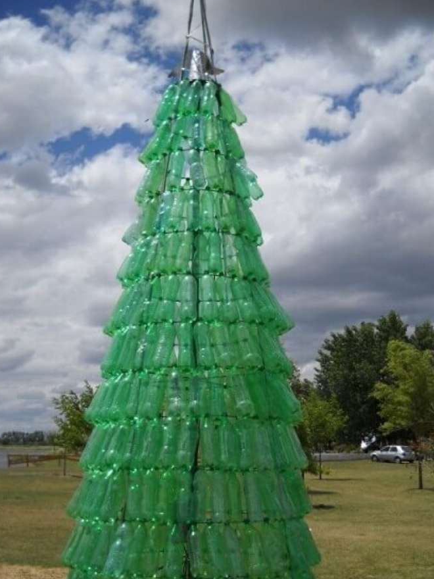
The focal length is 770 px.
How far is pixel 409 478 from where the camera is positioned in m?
40.6

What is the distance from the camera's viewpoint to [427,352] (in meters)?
39.2

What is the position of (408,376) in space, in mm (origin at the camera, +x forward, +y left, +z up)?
(36077, -8938, -4032)

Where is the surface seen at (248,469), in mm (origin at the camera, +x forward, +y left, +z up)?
(5967, -246, -1390)

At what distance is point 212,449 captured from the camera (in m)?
5.99

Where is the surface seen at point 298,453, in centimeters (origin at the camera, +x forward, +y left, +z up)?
(645, -68, -137)

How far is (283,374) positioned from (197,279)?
3.57 feet

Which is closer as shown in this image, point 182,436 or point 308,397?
point 182,436

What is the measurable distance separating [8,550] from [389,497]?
58.7 feet

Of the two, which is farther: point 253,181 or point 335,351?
point 335,351

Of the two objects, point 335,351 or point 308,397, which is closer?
point 308,397

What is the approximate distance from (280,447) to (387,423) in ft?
108

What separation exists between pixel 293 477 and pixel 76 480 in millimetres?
35544

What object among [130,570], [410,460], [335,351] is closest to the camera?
[130,570]

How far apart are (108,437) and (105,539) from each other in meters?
0.79

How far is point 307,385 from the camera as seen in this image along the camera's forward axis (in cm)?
4780

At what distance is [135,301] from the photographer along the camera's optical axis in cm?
655

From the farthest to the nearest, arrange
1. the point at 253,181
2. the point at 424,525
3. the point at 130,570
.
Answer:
the point at 424,525 > the point at 253,181 > the point at 130,570

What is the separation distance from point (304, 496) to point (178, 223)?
2540 mm

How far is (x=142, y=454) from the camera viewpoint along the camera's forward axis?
6.04 m

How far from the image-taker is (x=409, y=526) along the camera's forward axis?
21089 mm

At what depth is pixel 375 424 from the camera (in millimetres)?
70353

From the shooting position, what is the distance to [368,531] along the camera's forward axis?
20.0 metres
